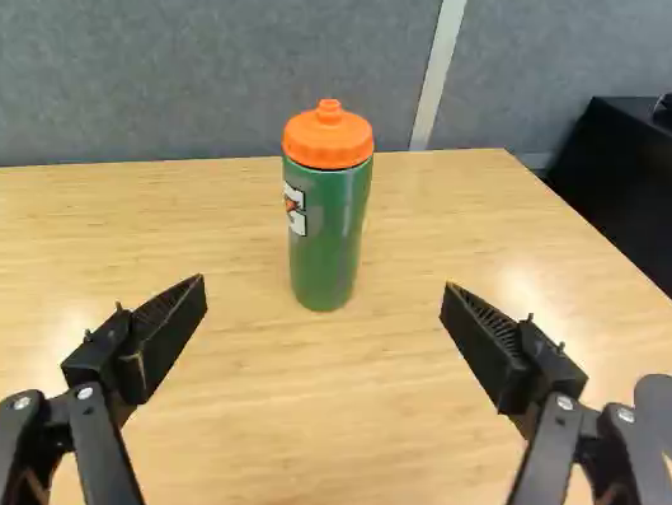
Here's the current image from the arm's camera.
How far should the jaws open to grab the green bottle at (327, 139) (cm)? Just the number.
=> 6.6
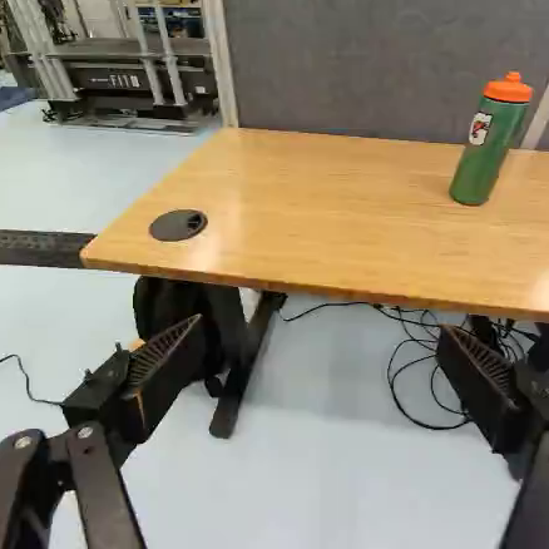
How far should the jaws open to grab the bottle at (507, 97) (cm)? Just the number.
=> 6.5
